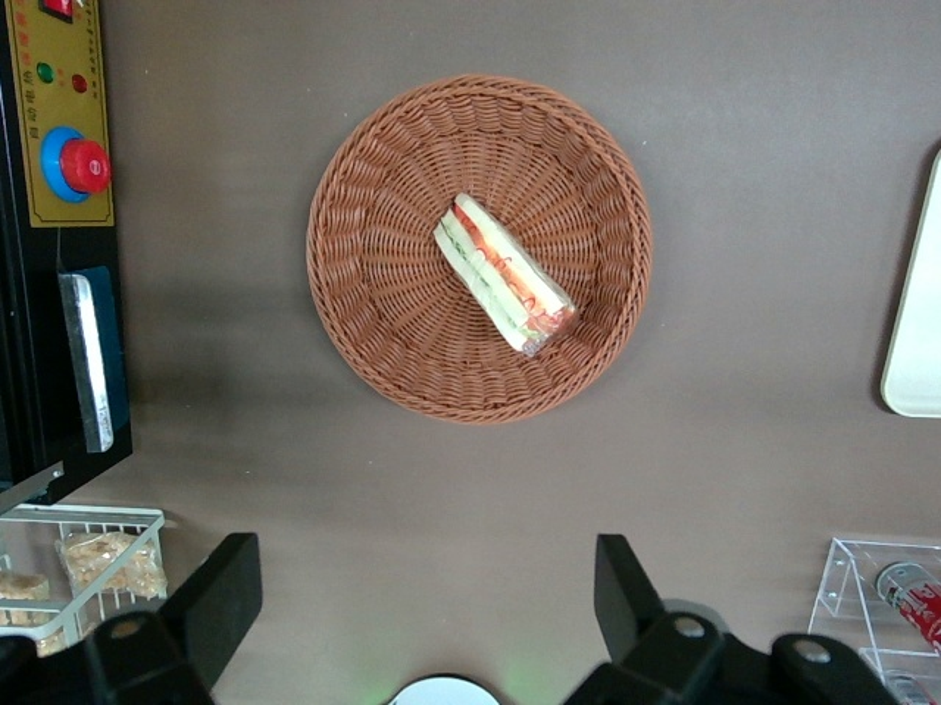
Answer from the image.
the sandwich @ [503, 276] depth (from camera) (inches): 17.5
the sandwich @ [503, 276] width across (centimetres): 5.3
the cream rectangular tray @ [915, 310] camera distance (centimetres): 52.3
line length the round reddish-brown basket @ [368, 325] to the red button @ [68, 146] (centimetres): 27.6
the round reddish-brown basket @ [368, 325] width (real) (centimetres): 29.2
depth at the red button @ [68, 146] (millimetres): 451
